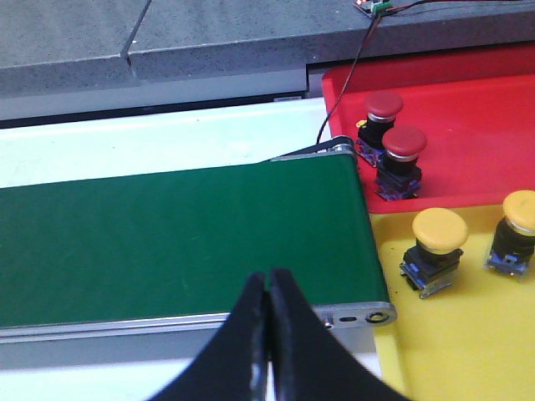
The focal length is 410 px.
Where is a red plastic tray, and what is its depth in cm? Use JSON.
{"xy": [476, 116], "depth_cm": 48.3}
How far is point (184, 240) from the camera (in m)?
0.334
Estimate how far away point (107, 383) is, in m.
0.333
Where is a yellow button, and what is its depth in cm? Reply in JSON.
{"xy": [440, 230], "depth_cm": 29.6}
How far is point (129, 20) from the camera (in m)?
0.571
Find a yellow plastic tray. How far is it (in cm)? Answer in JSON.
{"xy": [461, 342], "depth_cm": 31.1}
